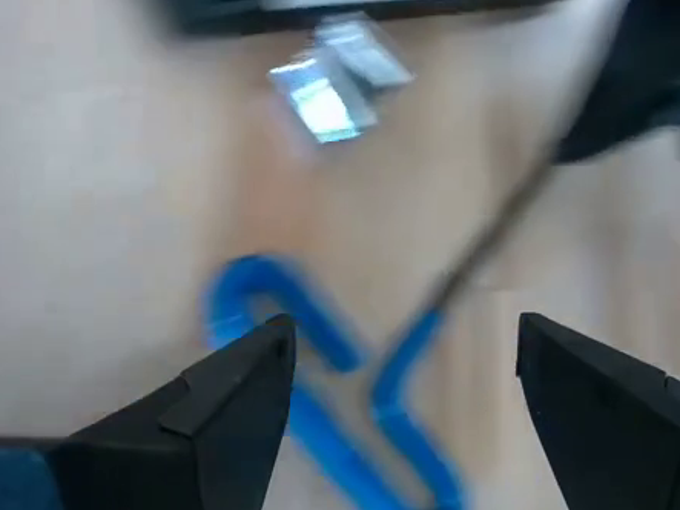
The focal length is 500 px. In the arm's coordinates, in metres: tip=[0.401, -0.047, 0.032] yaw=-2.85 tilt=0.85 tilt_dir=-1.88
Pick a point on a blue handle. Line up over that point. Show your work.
Blue handle: at (324, 437)
Going straight down, the gripper lands at: (327, 353)
Offset right in the image ~ 0.000 m
Offset up in the image ~ -0.022 m
Image right, in the arm's axes = (cos(yaw), sin(yaw)) = (cos(-2.85), sin(-2.85)) = (-0.958, -0.287)
Image up, in the arm's axes = (-sin(yaw), cos(yaw)) = (0.287, -0.958)
Move = offset right * image right + offset up * image up = 0.000 * (-0.958, -0.287) + (-0.022) * (0.287, -0.958) = (-0.006, 0.021) m
New position = tip + move = (0.401, -0.047) + (-0.006, 0.021) = (0.395, -0.026) m
Distance to move = sqrt((-0.006)**2 + 0.021**2) = 0.022 m
Lined up before the move (within 0.02 m)? 0.022 >= 0.02, so no
